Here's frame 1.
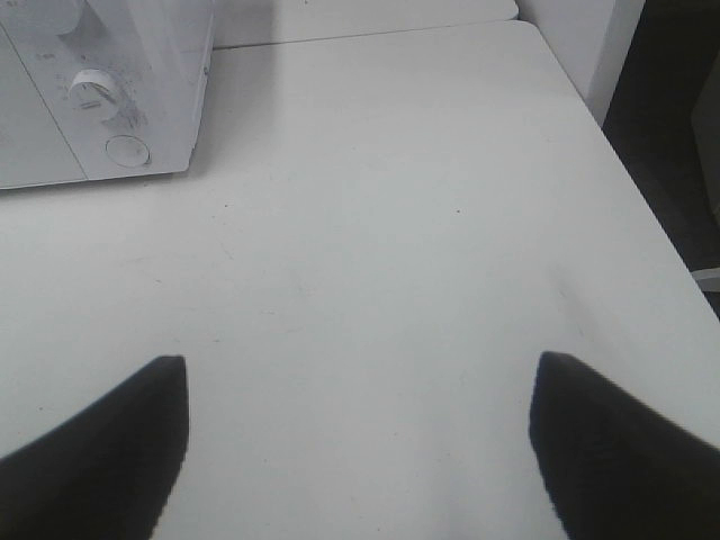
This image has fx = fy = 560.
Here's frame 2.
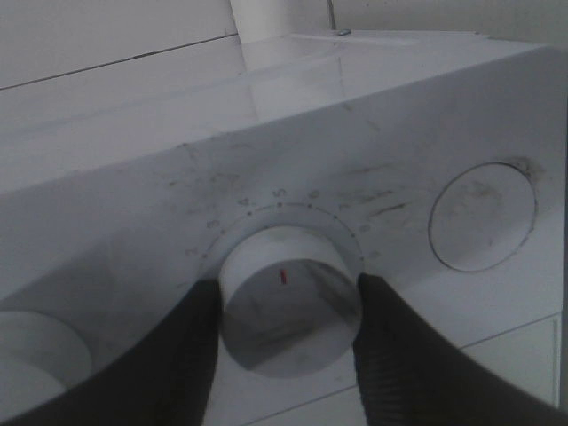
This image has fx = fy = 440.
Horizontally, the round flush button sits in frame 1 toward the left.
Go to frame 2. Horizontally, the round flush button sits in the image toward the right.
